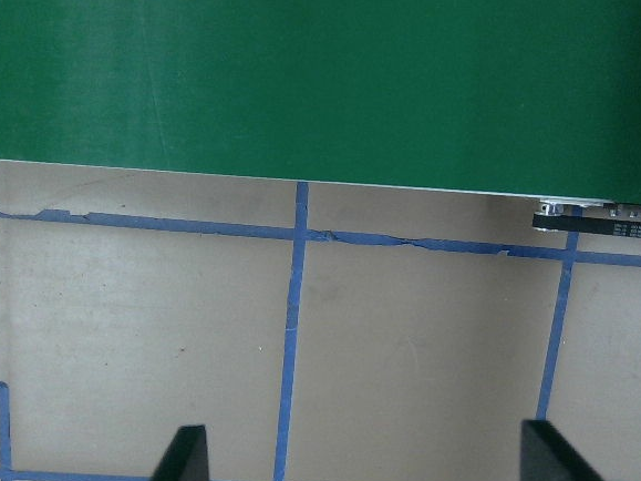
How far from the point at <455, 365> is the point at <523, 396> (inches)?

2.9 inches

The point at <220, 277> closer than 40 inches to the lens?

yes

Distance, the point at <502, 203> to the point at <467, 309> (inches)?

3.9 inches

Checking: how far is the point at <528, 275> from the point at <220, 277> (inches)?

10.6 inches

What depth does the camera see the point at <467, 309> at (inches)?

18.0 inches

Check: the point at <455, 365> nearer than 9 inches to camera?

no

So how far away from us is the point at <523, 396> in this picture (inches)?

18.7 inches

